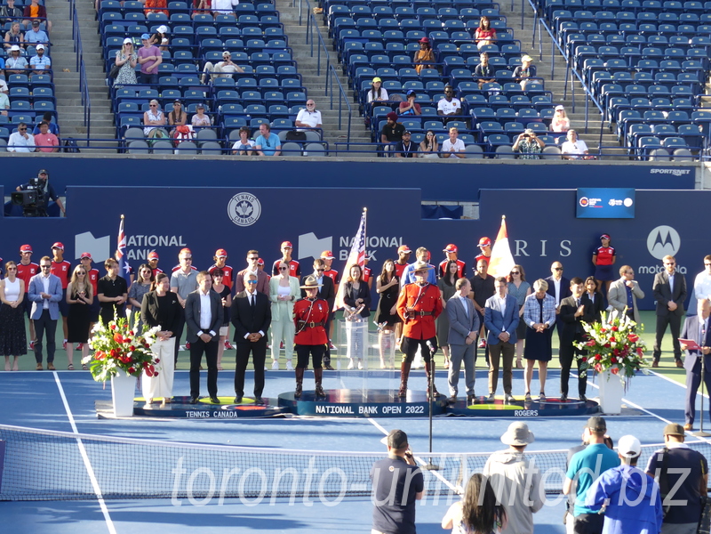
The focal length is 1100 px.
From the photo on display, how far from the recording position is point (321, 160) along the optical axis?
24938 millimetres

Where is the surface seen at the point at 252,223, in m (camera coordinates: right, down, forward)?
(-2.21, -0.93, 23.61)

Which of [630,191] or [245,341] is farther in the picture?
[630,191]

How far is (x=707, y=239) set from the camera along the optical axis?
25.1 m

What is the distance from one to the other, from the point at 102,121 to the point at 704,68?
659 inches

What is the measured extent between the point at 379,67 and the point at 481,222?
267 inches

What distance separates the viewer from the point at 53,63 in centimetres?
2886

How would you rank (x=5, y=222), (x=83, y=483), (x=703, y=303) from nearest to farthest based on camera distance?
(x=83, y=483), (x=703, y=303), (x=5, y=222)

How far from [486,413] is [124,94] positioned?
46.6 ft

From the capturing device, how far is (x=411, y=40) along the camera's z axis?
3042 centimetres

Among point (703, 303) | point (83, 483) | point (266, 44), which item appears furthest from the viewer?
point (266, 44)

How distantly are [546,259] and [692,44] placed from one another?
35.3 ft

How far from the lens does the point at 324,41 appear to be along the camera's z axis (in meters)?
31.5

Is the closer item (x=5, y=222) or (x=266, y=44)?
(x=5, y=222)

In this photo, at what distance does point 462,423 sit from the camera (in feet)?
50.7

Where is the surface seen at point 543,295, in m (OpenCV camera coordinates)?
(2.77, 0.42, 16.16)

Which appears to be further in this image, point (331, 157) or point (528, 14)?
point (528, 14)

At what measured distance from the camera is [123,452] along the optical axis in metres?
13.2

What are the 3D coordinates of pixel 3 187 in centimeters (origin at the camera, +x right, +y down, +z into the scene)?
(-721, -163, 2248)

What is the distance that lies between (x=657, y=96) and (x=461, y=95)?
5.46m

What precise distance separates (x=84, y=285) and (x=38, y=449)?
5890mm

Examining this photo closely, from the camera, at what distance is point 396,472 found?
8367 mm

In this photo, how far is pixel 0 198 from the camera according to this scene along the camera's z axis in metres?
22.4
